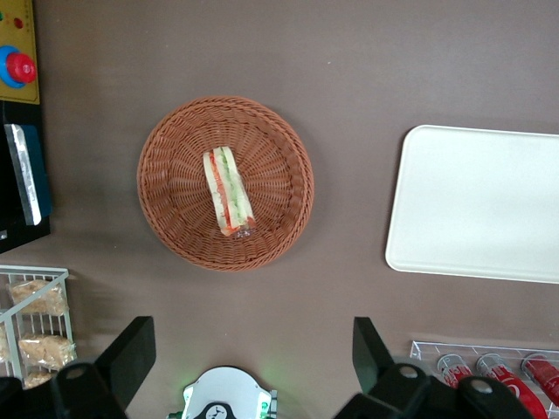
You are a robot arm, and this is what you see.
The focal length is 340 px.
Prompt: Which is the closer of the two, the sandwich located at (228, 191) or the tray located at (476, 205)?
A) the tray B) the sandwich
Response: B) the sandwich

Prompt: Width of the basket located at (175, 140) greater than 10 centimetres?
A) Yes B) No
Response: A) Yes

